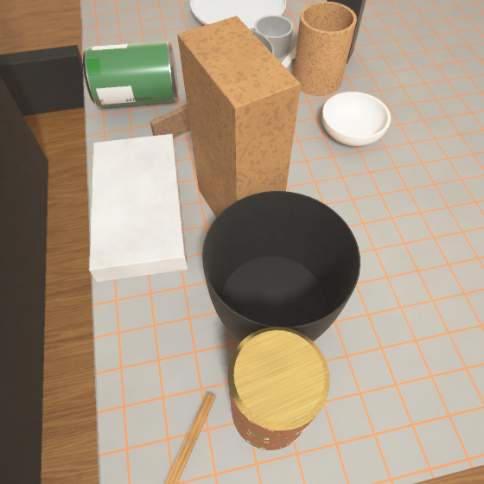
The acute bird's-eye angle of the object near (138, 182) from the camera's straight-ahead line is 9 deg.
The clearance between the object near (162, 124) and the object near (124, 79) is 0.031 metres.
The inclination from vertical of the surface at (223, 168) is 0 deg.
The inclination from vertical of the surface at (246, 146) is 0 deg.
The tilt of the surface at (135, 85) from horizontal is 73 deg.
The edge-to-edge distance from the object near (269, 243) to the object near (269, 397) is 0.005 metres.
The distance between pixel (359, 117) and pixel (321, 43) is 0.106 metres.
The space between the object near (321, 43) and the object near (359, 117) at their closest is 0.032 metres.
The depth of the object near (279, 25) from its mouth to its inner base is 0.031 metres.
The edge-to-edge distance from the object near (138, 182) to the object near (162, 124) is 0.009 metres.
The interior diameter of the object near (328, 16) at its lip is 0.062 metres.
